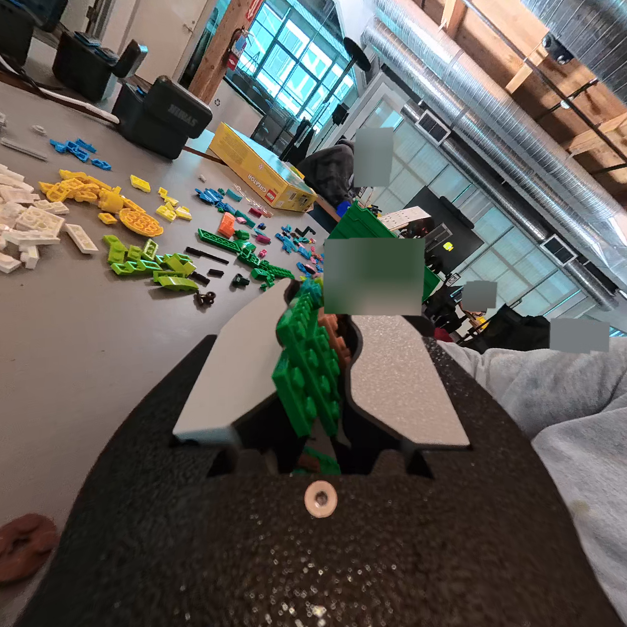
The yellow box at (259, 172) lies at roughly 58 centimeters from the camera.
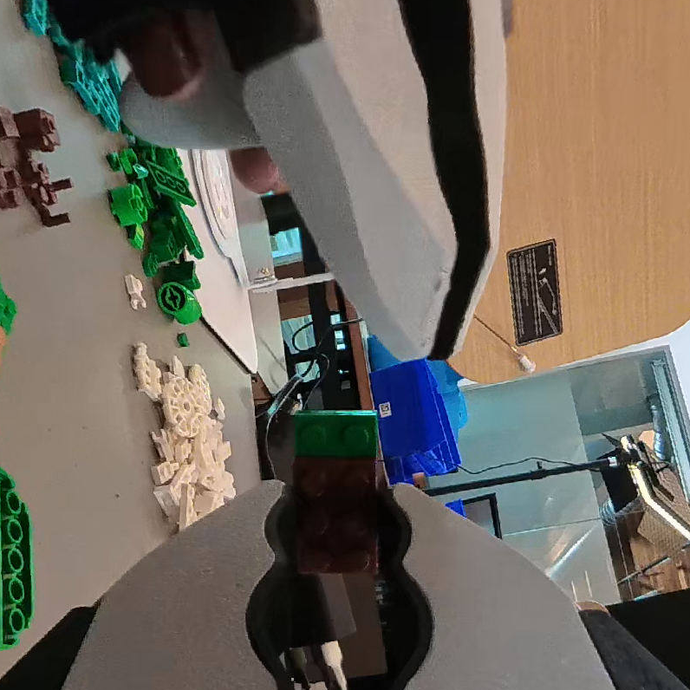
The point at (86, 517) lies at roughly 23 centimeters from the camera.
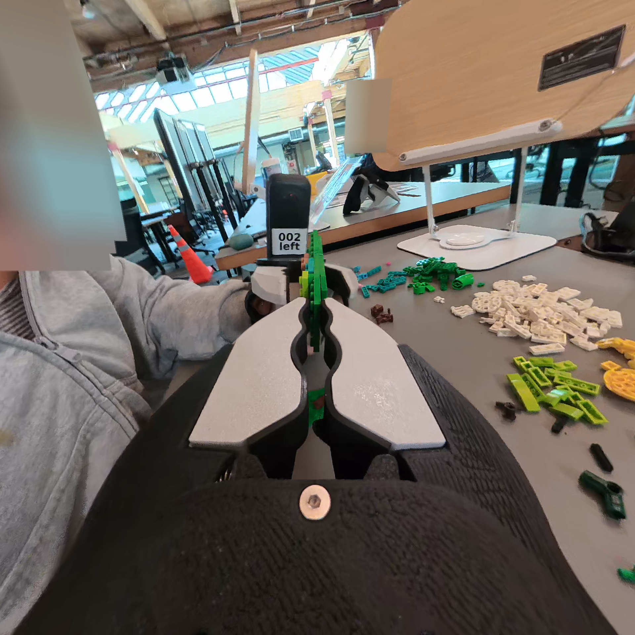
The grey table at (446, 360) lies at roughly 25 centimeters from the camera.
